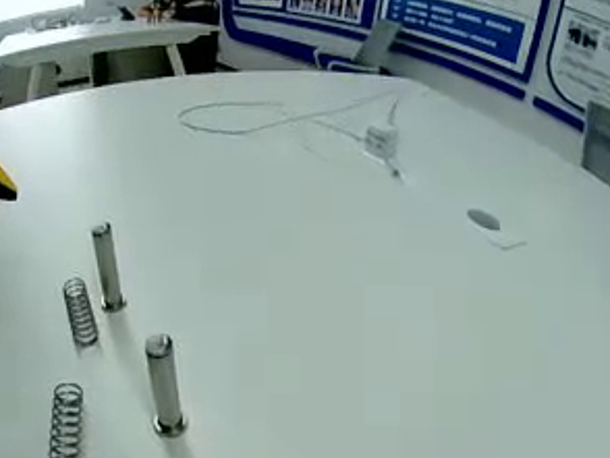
* **the point at x=272, y=409/the point at x=32, y=94 farther from lens:** point at x=32, y=94
* **the point at x=440, y=42 → the point at x=272, y=409 length (millimeters):** 2653
* **measured depth of the point at x=198, y=419 (millimeters):** 195
